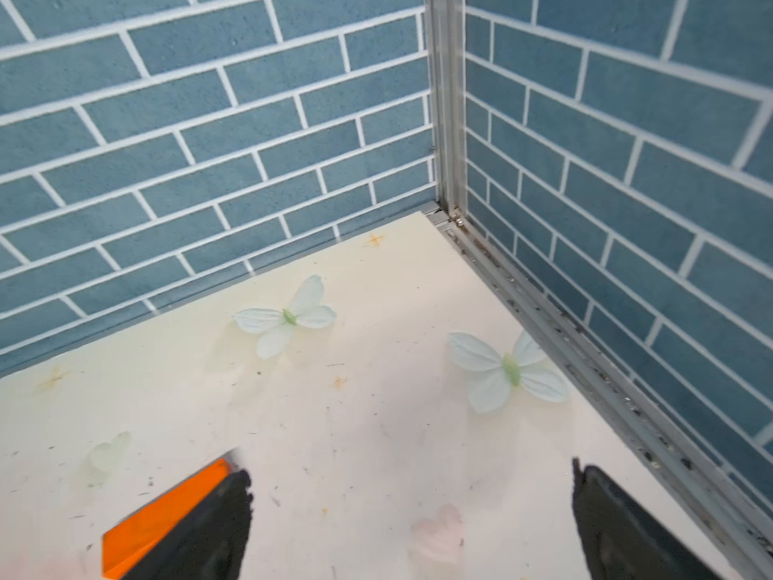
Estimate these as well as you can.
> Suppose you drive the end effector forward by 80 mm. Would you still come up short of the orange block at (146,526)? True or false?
true
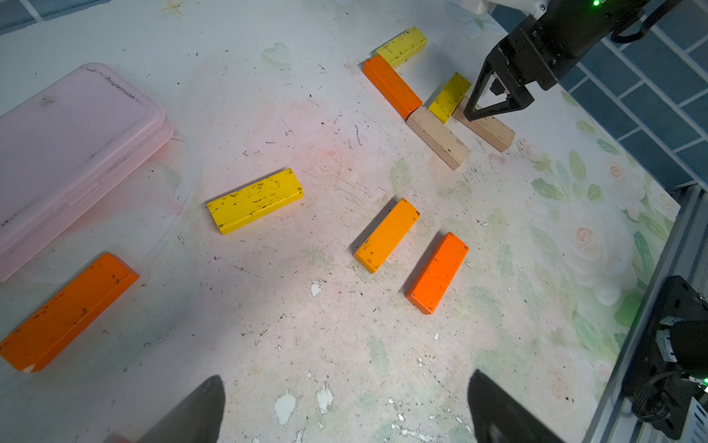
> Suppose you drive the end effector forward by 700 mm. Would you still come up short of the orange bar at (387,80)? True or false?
false
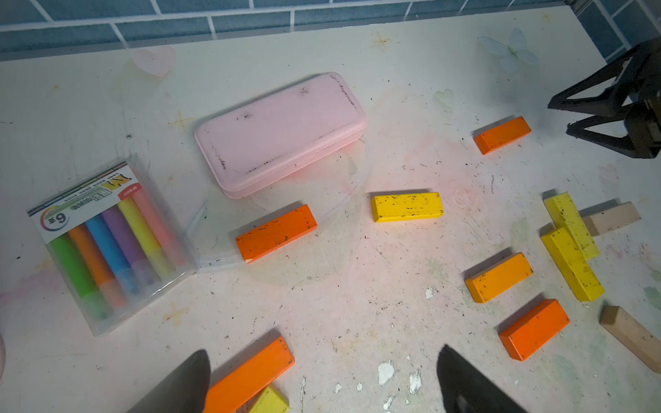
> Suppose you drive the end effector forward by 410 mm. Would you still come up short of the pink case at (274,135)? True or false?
false
